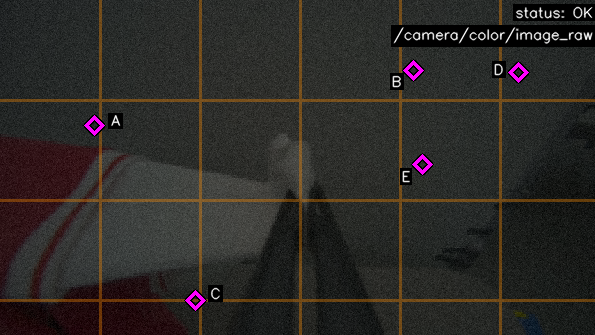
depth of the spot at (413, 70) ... 0.345 metres.
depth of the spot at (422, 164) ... 0.446 metres.
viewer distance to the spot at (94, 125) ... 0.433 metres.
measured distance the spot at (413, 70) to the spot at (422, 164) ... 0.188 metres.
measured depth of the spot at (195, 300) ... 0.353 metres.
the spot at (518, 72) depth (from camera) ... 0.334 metres.
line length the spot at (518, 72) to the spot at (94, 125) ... 0.743 metres.
